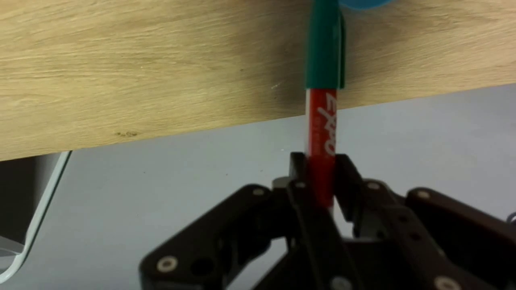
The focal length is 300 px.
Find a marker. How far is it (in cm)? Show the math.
Location: (327, 33)
Edge pixels: (306, 103), (336, 104)
Size in pixels = sqrt((336 - 306)**2 + (104 - 103)**2) = 30 px
True size ~ 1.6 cm
Depth = focal length * true size / size in pixels = 300 * 1.6 / 30 = 16.0 cm
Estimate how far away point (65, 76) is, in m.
0.288
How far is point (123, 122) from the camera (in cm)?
34.5
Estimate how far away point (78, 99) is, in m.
0.313
